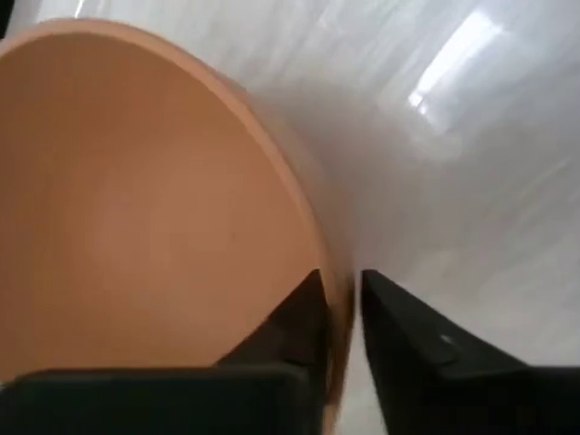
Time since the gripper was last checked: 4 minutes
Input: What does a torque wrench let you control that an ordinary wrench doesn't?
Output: How tightly a bolt is turned
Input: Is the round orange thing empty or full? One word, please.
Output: Empty
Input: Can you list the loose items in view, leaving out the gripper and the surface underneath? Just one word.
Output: Bowl
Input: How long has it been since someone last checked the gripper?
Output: The gripper was last checked 4 minutes ago.
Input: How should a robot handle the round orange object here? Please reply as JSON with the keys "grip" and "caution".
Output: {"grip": "pinch the rim between the two fingers", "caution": "squeeze gently and keep it steady while lifting"}
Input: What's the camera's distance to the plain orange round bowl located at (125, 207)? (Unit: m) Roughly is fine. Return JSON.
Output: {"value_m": 0.16}
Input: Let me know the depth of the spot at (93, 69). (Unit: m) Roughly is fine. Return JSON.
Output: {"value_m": 0.12}
